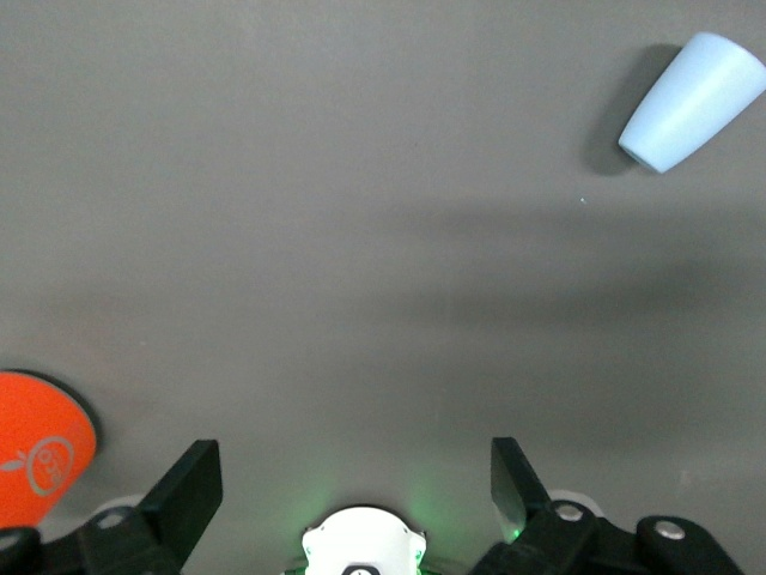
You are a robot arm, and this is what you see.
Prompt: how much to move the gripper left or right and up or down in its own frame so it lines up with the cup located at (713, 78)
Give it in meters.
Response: Right: 0.291 m; up: 0.225 m

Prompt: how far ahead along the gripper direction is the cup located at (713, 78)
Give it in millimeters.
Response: 253 mm

